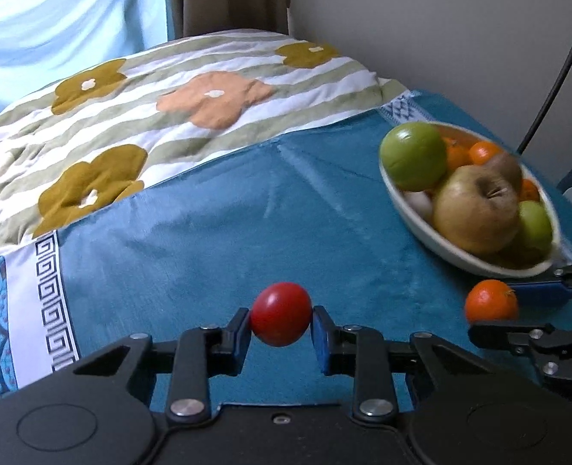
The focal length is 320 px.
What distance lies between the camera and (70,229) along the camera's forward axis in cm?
24.8

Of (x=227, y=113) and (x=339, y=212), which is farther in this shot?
(x=227, y=113)

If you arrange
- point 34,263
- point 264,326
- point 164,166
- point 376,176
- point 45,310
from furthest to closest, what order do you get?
1. point 164,166
2. point 376,176
3. point 34,263
4. point 45,310
5. point 264,326

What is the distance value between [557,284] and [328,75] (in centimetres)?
83.3

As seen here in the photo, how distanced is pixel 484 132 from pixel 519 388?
43.1cm

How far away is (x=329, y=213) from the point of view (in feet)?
0.891

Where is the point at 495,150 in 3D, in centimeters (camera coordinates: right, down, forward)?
(21.7, -8.6, 27.3)

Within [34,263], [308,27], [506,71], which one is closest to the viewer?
[34,263]

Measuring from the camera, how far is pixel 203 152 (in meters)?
0.638

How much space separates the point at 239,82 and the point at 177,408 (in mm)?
878

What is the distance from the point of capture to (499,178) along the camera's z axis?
8.14 inches

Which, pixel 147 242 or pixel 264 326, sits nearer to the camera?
pixel 264 326

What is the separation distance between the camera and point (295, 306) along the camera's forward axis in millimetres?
140

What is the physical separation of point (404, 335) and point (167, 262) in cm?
18.2

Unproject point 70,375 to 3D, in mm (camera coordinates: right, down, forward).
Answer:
(-56, 37, 64)

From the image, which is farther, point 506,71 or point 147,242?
point 506,71

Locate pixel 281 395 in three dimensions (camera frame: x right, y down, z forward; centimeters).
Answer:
(-0.2, 9.9, 17.8)

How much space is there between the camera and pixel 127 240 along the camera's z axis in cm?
24.4

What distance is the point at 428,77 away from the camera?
0.893 m

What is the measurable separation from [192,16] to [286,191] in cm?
127.3

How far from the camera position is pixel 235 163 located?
1.008 feet

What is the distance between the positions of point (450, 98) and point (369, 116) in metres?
0.698

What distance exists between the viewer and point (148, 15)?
111.3 centimetres
